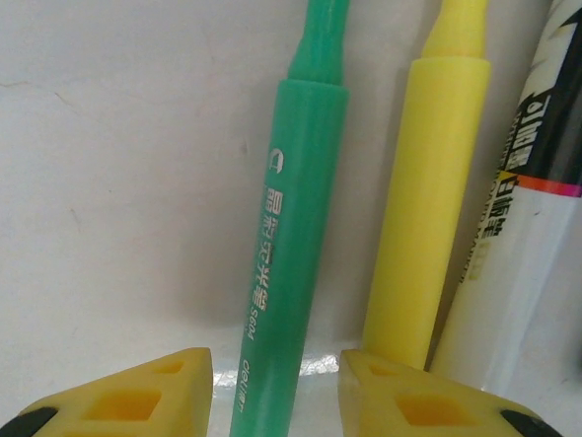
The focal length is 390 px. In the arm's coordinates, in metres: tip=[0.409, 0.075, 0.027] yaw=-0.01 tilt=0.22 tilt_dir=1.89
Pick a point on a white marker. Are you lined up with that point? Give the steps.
White marker: at (524, 239)
Going straight down, the gripper lands at: (275, 367)
Gap right in the image ~ 0.051 m
Gap up in the image ~ 0.035 m
Image right, in the arm's axes = (cos(yaw), sin(yaw)) = (cos(-0.01), sin(-0.01)) = (1.000, -0.010)
Image up, in the arm's axes = (-sin(yaw), cos(yaw)) = (0.010, 1.000)
Move = gap right * image right + gap up * image up = 0.051 * (1.000, -0.010) + 0.035 * (0.010, 1.000) = (0.051, 0.034) m
Goal = tip + move = (0.409, 0.075) + (0.051, 0.034) = (0.460, 0.109) m
Length of the move = sqrt(0.051**2 + 0.034**2) = 0.061 m
Lined up (within 0.02 m)? 0.061 >= 0.02, so no
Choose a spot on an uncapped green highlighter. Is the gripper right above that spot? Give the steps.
Uncapped green highlighter: at (292, 249)
Going straight down, the gripper lands at: (275, 367)
Gap right in the image ~ 0.004 m
Gap up in the image ~ 0.032 m
Image right, in the arm's axes = (cos(yaw), sin(yaw)) = (cos(-0.01), sin(-0.01)) = (1.000, -0.010)
Image up, in the arm's axes = (-sin(yaw), cos(yaw)) = (0.010, 1.000)
Move = gap right * image right + gap up * image up = 0.004 * (1.000, -0.010) + 0.032 * (0.010, 1.000) = (0.004, 0.032) m
Goal = tip + move = (0.409, 0.075) + (0.004, 0.032) = (0.413, 0.107) m
Length of the move = sqrt(0.004**2 + 0.032**2) = 0.032 m
Lined up (within 0.02 m)? 0.032 >= 0.02, so no
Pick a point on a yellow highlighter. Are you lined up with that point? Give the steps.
Yellow highlighter: at (430, 189)
Going straight down, the gripper lands at: (275, 367)
Gap right in the image ~ 0.031 m
Gap up in the image ~ 0.044 m
Image right, in the arm's axes = (cos(yaw), sin(yaw)) = (cos(-0.01), sin(-0.01)) = (1.000, -0.010)
Image up, in the arm's axes = (-sin(yaw), cos(yaw)) = (0.010, 1.000)
Move = gap right * image right + gap up * image up = 0.031 * (1.000, -0.010) + 0.044 * (0.010, 1.000) = (0.031, 0.044) m
Goal = tip + move = (0.409, 0.075) + (0.031, 0.044) = (0.440, 0.119) m
Length of the move = sqrt(0.031**2 + 0.044**2) = 0.054 m
Lined up (within 0.02 m)? 0.054 >= 0.02, so no
